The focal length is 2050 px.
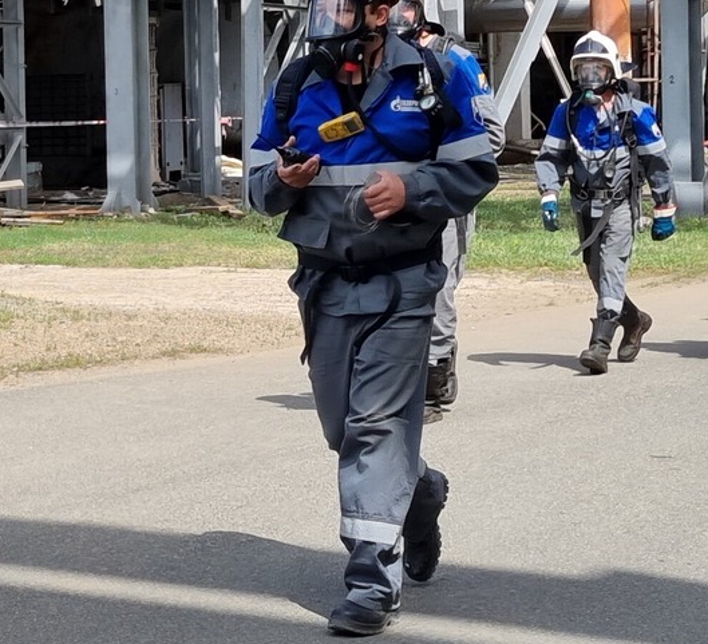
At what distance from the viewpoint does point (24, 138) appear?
26.1 m

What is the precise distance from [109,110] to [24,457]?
16942mm

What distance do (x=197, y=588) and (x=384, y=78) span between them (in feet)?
5.61

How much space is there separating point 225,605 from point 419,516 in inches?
25.6

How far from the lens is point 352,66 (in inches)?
233

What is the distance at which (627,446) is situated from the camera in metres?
8.88

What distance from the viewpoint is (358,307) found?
19.4 ft

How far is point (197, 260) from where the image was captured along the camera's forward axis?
1887cm

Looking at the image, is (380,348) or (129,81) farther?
(129,81)

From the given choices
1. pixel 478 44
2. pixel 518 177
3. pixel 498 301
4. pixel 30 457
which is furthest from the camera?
pixel 478 44

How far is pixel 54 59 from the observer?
3512 centimetres

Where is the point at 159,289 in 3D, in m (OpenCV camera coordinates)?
(-1.54, -0.25, 16.26)

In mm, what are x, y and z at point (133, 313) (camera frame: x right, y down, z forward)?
(-1530, -56, 14222)

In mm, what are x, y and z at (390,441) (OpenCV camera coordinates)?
(103, 340, 5897)

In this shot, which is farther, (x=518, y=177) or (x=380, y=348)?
(x=518, y=177)

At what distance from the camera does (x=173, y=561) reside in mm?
6783

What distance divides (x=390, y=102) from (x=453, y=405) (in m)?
4.37

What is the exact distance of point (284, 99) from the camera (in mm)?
6002

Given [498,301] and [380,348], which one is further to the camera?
[498,301]

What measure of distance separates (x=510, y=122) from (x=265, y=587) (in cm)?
3345

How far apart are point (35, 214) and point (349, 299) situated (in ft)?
65.5

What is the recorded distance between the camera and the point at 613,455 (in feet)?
28.4

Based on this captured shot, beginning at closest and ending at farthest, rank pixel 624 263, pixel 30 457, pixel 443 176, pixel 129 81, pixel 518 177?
pixel 443 176
pixel 30 457
pixel 624 263
pixel 129 81
pixel 518 177
